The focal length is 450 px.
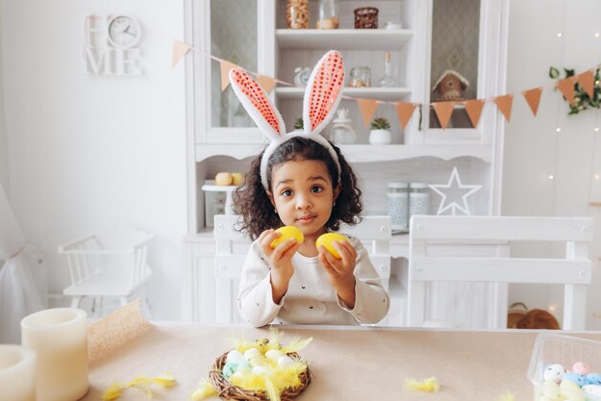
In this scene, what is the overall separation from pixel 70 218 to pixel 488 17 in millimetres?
2201

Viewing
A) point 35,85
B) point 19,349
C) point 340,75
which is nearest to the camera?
point 19,349

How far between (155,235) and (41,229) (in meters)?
0.62

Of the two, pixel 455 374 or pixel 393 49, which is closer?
pixel 455 374

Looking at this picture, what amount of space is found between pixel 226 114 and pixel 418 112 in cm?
82

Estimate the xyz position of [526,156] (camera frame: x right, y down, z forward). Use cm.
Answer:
(110, -21, 218)

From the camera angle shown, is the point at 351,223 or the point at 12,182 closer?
the point at 351,223

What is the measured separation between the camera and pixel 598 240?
2.19 meters

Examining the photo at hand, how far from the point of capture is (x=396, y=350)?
2.31 ft

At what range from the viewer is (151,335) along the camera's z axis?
76 cm

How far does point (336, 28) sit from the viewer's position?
6.41 ft

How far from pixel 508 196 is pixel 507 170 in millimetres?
127

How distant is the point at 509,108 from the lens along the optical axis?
186 centimetres

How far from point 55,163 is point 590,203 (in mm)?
2669

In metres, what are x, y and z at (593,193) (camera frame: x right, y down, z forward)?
(1.43, -0.03, 2.19)

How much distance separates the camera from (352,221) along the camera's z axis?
1049 millimetres

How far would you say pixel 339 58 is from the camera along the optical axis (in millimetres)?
826

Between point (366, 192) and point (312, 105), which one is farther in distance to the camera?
point (366, 192)

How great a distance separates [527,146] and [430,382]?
191cm

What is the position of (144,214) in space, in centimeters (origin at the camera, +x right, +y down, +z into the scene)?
(-79, 7, 229)

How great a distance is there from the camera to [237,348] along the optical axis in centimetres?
65

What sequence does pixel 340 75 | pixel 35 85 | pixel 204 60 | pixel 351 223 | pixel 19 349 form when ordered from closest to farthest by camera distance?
1. pixel 19 349
2. pixel 340 75
3. pixel 351 223
4. pixel 204 60
5. pixel 35 85

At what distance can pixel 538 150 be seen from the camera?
2.18 metres
